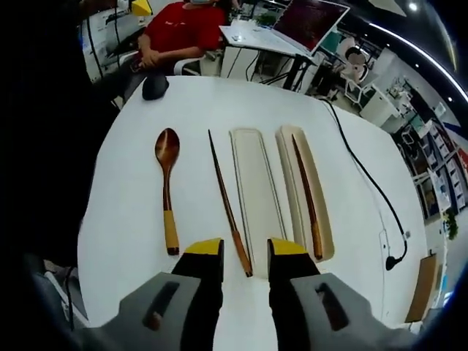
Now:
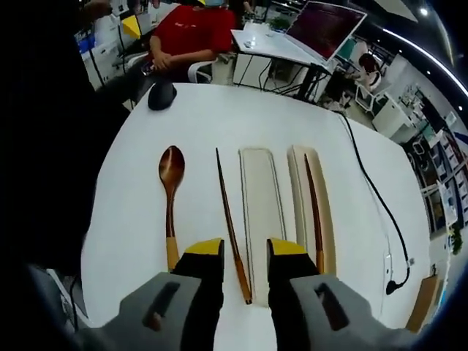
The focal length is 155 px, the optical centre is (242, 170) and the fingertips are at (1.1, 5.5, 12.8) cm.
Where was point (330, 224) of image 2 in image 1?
[323, 200]
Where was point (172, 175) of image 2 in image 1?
[168, 154]
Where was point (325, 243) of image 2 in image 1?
[319, 218]
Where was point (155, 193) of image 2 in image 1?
[151, 176]
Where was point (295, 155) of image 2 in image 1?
[283, 136]
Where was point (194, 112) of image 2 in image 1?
[187, 101]
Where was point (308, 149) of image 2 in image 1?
[296, 129]
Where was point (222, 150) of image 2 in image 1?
[214, 131]
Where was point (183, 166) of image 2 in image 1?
[178, 145]
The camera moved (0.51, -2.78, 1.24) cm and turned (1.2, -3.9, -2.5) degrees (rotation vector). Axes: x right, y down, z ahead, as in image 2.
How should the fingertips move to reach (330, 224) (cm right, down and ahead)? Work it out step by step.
In image 1: (323, 200)
Lens distortion: too large to triangulate
Estimated depth ≈ 19.0 cm
Right of the camera ≈ 12.9 cm
Down from the camera ≈ 7.8 cm
From the fingertips = (right, down, depth) - fingertips = (12.9, 7.8, 19.0) - (1.1, 5.5, 12.8) = (11.8, 2.3, 6.2) cm
Would closing now pinch that exact spot? no
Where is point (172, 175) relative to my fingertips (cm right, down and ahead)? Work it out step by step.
In image 1: (168, 154)
Lens distortion: too large to triangulate
Estimated depth ≈ 19.9 cm
Right of the camera ≈ -9.6 cm
Down from the camera ≈ 0.6 cm
From the fingertips = (right, down, depth) - fingertips = (-9.6, 0.6, 19.9) - (1.1, 5.5, 12.8) = (-10.7, -4.9, 7.1) cm
Would closing now pinch that exact spot? no
